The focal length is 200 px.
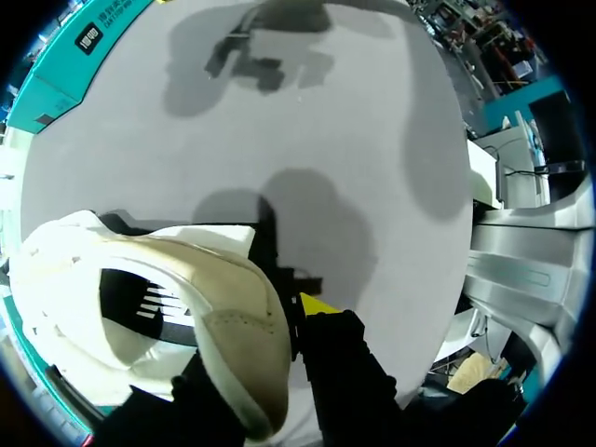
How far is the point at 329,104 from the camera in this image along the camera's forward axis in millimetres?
166

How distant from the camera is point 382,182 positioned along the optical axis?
17.4cm

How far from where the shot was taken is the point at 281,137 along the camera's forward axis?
0.537ft

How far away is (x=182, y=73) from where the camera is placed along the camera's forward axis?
0.149 metres

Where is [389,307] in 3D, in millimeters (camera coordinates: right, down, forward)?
(106, 92, 180)

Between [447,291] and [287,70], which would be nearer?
[287,70]

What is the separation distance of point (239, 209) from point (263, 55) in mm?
174

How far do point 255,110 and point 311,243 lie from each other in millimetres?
133

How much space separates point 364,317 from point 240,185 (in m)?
0.176

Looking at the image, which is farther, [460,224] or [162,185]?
[460,224]

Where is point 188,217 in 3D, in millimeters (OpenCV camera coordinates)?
(-91, -5, 158)

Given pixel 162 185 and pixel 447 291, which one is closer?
pixel 162 185

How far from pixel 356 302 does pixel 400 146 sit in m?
0.167

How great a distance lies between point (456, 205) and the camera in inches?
7.29

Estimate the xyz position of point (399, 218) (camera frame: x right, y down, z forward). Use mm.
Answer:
(109, -5, 177)

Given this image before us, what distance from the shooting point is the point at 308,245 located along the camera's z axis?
169mm

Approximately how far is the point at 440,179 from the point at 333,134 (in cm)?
14.1

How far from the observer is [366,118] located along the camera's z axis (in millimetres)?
170

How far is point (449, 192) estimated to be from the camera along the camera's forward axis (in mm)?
183

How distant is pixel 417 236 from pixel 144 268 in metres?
0.228

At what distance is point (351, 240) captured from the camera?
0.567 ft
